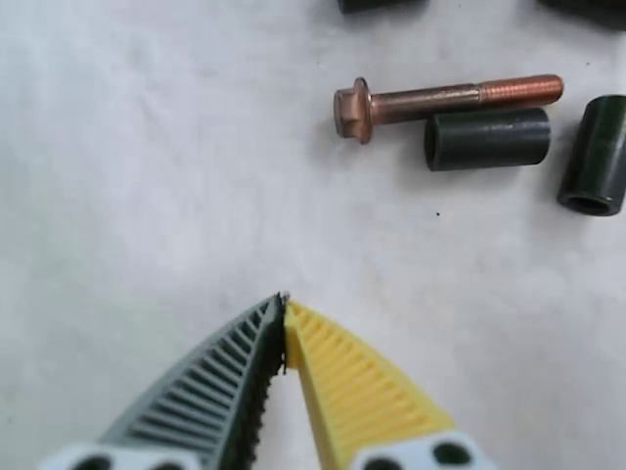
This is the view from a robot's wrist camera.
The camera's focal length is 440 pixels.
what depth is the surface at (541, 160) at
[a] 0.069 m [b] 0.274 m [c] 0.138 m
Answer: c
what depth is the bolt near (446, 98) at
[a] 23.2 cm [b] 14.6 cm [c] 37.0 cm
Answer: b
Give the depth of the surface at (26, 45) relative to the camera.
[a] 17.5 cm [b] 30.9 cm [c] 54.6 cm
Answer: a
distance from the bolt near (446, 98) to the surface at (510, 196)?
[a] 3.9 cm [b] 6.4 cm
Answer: a
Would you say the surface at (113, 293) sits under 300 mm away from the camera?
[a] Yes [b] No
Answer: a
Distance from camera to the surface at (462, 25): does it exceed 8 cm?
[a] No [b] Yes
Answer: b
